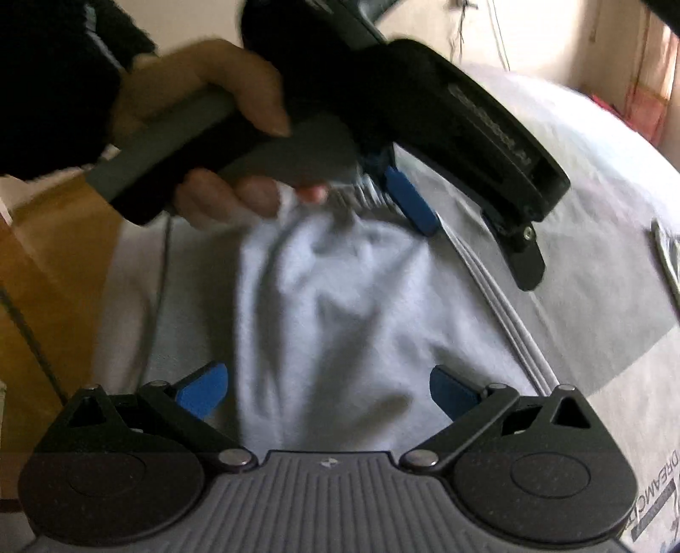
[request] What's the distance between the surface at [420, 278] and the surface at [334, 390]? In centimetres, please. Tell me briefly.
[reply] Measured in 3D, the distance from the surface at [420, 278] to the surface at [334, 390] is 10.4 centimetres.
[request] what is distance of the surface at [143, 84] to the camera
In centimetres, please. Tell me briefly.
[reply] In this image, the depth of the surface at [143, 84] is roughly 10.2 centimetres.
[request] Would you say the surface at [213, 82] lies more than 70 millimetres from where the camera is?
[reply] yes
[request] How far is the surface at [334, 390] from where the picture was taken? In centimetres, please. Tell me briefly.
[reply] The depth of the surface at [334, 390] is 17.7 centimetres.
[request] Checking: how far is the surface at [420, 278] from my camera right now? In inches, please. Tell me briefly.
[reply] The surface at [420, 278] appears at a camera distance of 8.9 inches.
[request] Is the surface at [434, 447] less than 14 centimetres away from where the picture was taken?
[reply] yes
